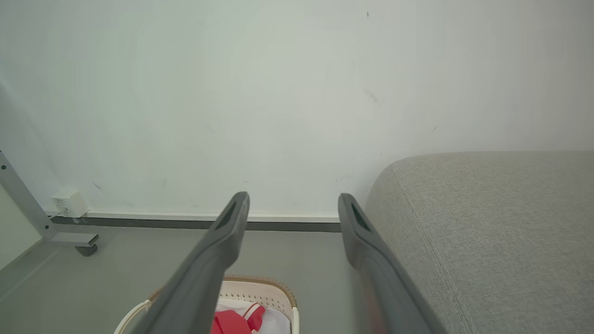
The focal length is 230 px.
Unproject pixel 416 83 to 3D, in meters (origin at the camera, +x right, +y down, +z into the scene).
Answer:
(0.273, -0.230, 0.504)

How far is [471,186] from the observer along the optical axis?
0.322 m

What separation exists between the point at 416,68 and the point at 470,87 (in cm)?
13.5

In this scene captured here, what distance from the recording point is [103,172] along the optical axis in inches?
29.40

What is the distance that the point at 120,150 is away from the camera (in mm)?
694

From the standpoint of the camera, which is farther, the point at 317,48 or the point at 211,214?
the point at 211,214

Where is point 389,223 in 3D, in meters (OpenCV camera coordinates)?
(0.152, 0.063, 0.368)

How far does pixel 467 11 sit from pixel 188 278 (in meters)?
0.636

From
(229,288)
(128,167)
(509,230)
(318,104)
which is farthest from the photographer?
(128,167)

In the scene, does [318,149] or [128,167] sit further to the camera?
[128,167]

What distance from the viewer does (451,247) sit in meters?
0.261

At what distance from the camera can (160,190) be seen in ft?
2.498

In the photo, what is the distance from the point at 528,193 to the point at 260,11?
568mm

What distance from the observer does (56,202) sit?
78.1 cm

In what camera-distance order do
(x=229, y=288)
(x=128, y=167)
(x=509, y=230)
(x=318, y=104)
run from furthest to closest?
1. (x=128, y=167)
2. (x=318, y=104)
3. (x=229, y=288)
4. (x=509, y=230)

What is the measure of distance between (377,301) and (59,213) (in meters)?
1.181

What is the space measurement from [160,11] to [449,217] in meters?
0.690

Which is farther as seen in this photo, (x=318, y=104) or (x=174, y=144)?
(x=174, y=144)

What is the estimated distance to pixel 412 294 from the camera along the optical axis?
0.061 meters

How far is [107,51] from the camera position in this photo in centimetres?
54.0

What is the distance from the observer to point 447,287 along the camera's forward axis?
9.20 inches

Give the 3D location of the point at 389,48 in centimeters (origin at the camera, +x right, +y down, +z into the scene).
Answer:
(20.0, -29.3, 47.5)

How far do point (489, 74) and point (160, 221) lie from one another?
105.9cm
